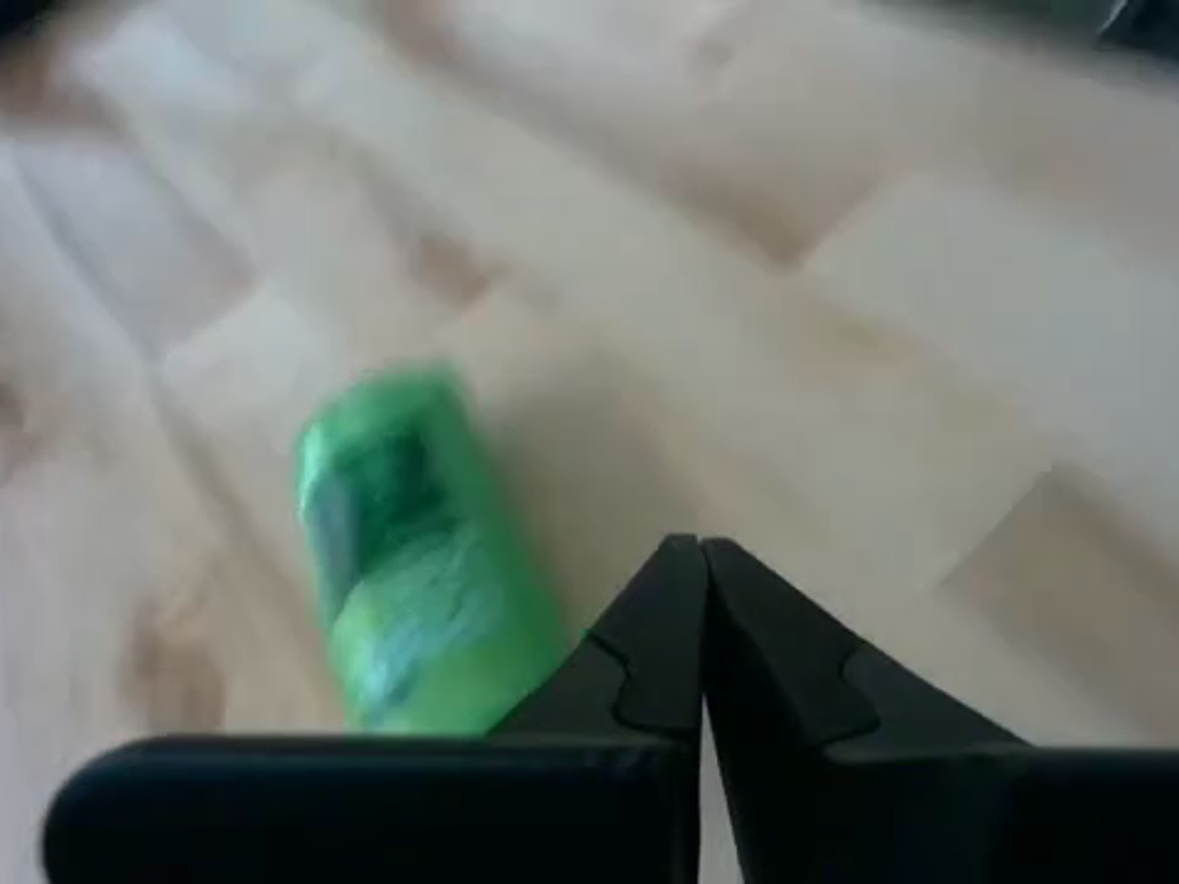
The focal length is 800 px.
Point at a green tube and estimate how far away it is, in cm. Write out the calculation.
Location: (404, 553)
Endpoints: (314, 600), (515, 520)
Size in the image = √((515 - 314)² + (600 - 520)²) = 216 px
Real size ≈ 3.7 cm
Distance from the camera = focal length × real size / size in the image = 800 × 3.7 / 216 = 13.7 cm
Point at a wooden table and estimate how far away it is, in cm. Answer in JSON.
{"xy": [1010, 391], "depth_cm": 15.0}
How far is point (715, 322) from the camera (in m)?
0.178
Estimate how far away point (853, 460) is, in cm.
15.1
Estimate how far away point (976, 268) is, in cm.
16.7
